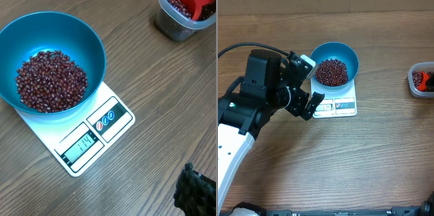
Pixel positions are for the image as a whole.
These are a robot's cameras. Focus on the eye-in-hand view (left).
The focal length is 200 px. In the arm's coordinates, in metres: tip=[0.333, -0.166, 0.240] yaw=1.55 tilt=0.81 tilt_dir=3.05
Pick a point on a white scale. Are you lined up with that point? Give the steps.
White scale: at (89, 143)
Where the gripper would land, going straight down: (77, 178)
Error right in the picture ≈ 0.019 m
Error up in the picture ≈ 0.056 m
Picture right, in the arm's axes = (cos(yaw), sin(yaw)) = (cos(1.55), sin(1.55)) = (0.021, 1.000)
Picture up, in the arm's axes = (-sin(yaw), cos(yaw)) = (-1.000, 0.021)
Move = error right * picture right + error up * picture up = 0.019 * (0.021, 1.000) + 0.056 * (-1.000, 0.021) = (-0.056, 0.020) m
Target = tip + move = (0.333, -0.166) + (-0.056, 0.020) = (0.277, -0.146) m
Distance to move = sqrt((-0.056)^2 + 0.020^2) = 0.059 m
Lined up (within 0.02 m)? 0.059 >= 0.02, so no
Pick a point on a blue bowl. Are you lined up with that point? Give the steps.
Blue bowl: at (3, 55)
Where the gripper would land, going straight down: (77, 178)
Error right in the picture ≈ -0.120 m
Error up in the picture ≈ 0.178 m
Picture right, in the arm's axes = (cos(yaw), sin(yaw)) = (cos(1.55), sin(1.55)) = (0.021, 1.000)
Picture up, in the arm's axes = (-sin(yaw), cos(yaw)) = (-1.000, 0.021)
Move = error right * picture right + error up * picture up = -0.120 * (0.021, 1.000) + 0.178 * (-1.000, 0.021) = (-0.181, -0.116) m
Target = tip + move = (0.333, -0.166) + (-0.181, -0.116) = (0.152, -0.282) m
Distance to move = sqrt((-0.181)^2 + (-0.116)^2) = 0.215 m
Lined up (within 0.02 m)? 0.215 >= 0.02, so no
